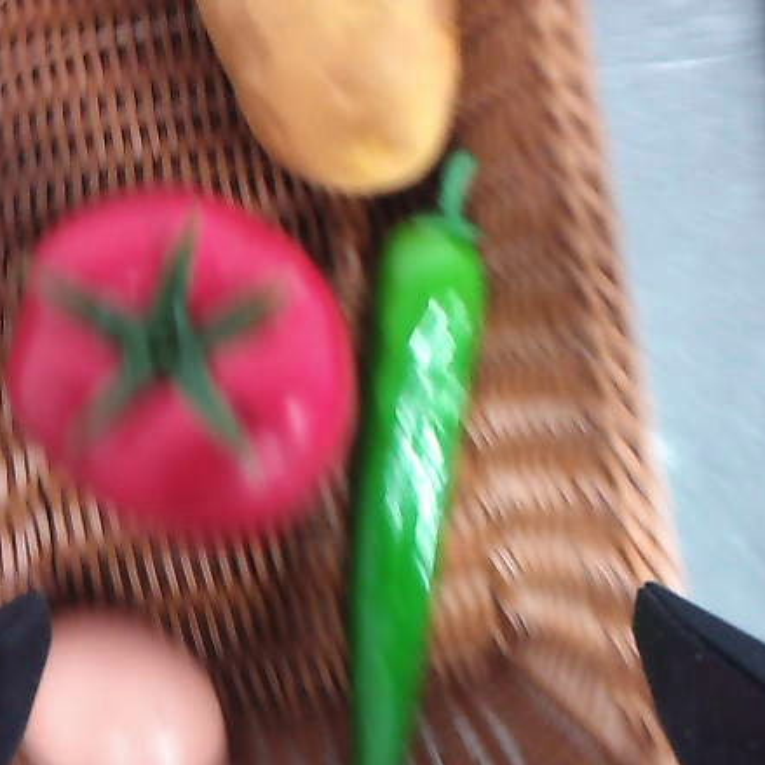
- Between the green pepper and the orange-yellow fruit @ (337, 84), which object is the closer one to the gripper's fingertips?
= green pepper
- which object is farther from the fingertips, the tomato @ (180, 363) or the basket @ (541, 434)? just the name please.
= basket
